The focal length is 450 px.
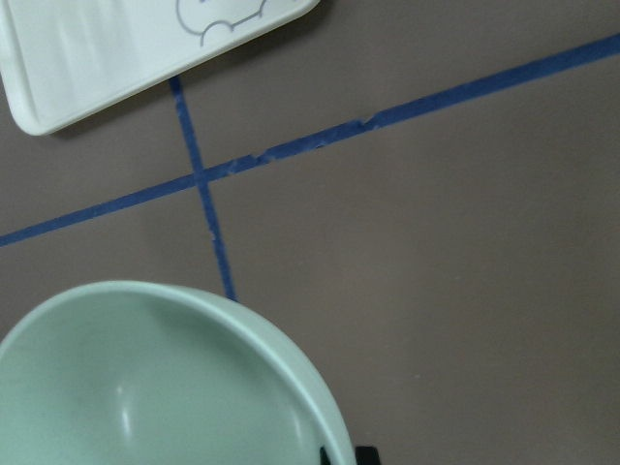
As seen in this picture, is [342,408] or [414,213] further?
[342,408]

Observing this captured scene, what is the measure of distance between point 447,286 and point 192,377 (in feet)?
0.54

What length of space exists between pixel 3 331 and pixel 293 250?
34.4cm

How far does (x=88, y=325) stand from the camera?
0.17 meters

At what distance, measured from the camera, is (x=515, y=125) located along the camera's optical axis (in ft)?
0.82

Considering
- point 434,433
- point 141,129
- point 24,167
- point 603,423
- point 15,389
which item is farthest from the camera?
point 24,167

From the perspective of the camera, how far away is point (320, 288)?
0.31 metres

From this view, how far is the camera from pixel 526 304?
0.26m

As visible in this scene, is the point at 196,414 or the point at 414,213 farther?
the point at 414,213

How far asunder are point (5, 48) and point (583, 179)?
46.0cm

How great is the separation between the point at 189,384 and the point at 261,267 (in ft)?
0.49

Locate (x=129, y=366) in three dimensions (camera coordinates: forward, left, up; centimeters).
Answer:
(18.4, 7.5, -5.6)

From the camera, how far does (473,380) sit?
27.8 cm

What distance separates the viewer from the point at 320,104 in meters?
0.29

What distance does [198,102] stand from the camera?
33.1 centimetres

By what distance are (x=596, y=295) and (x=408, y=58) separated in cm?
17.3

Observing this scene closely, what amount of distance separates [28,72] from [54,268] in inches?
6.94

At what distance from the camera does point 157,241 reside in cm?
36.2

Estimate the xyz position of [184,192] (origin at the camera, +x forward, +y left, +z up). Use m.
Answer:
(0.346, 0.098, 0.030)

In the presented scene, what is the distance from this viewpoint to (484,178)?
0.26 meters

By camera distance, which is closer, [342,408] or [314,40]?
[314,40]

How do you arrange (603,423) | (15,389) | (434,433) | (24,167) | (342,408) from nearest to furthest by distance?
(15,389)
(603,423)
(434,433)
(342,408)
(24,167)

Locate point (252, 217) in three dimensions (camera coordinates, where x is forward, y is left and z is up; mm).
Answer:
(325, 43, 10)
